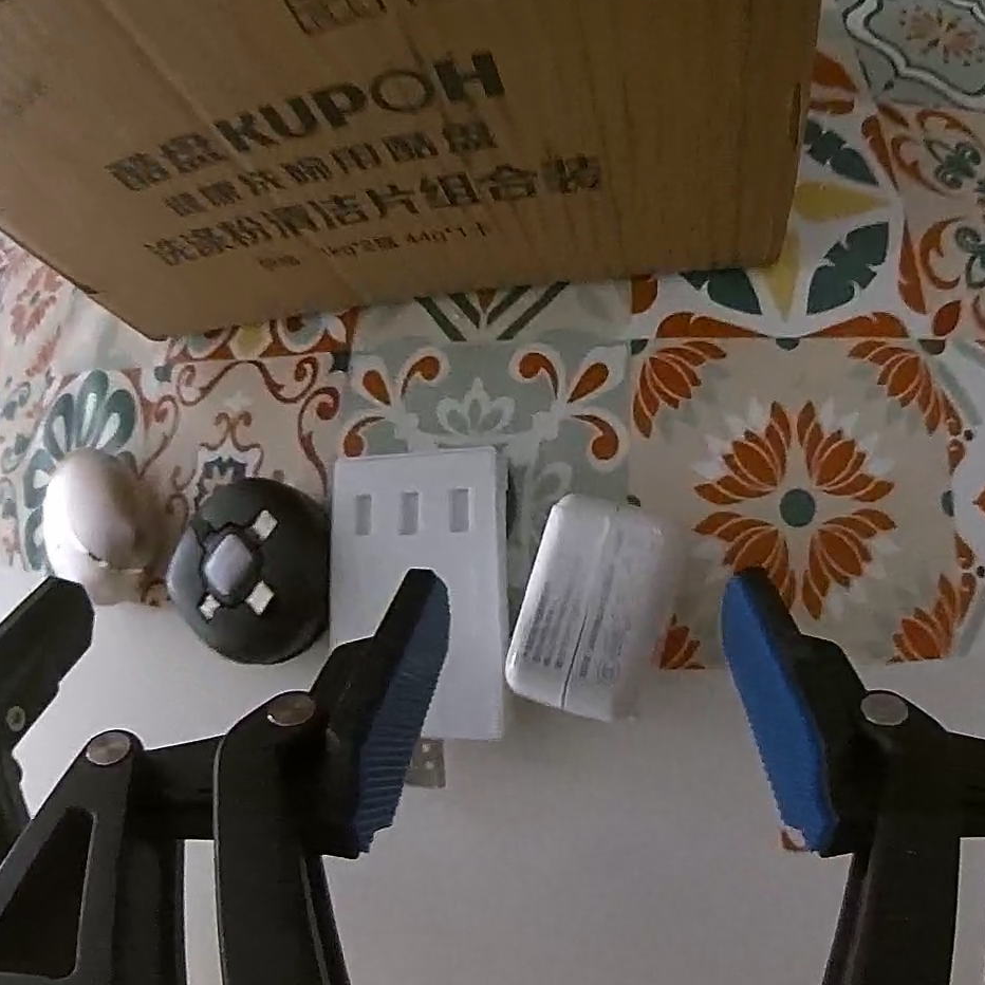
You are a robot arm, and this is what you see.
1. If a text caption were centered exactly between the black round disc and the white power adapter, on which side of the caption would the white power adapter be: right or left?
Right.
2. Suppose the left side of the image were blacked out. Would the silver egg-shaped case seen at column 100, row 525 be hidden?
Yes.
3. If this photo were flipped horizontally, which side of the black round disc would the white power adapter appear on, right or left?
Left.
